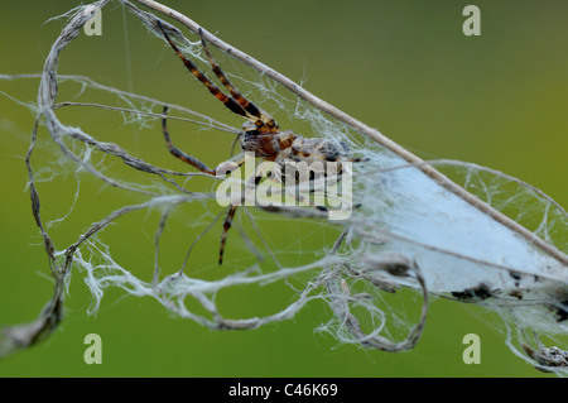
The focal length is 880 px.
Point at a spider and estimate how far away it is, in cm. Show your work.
Position in the image: (251, 134)
Endpoints: (158, 25), (325, 207)
Size in the image = √((325 − 158)² + (207 − 25)²) = 247 px
Actual size ≈ 2.5 cm
Distance = focal length × actual size / size in the image = 880 × 2.5 / 247 = 8.9 cm
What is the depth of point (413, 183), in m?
0.08
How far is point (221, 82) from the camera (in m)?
0.09
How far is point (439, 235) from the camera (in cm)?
7.4
